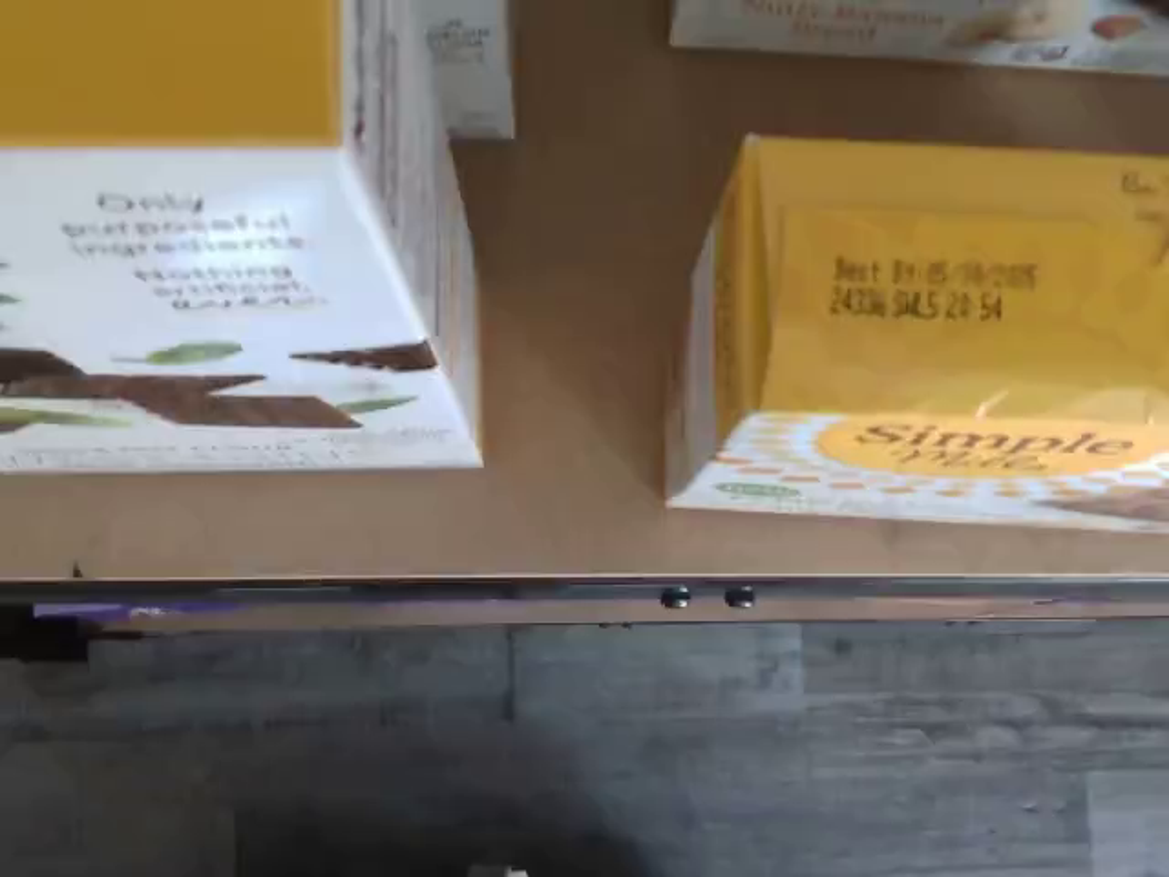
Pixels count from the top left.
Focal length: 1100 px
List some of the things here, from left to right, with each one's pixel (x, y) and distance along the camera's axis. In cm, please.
yellow and white box: [234, 234]; 12.4 cm
white box: [470, 41]; 25.8 cm
yellow and white box: [884, 331]; 16.2 cm

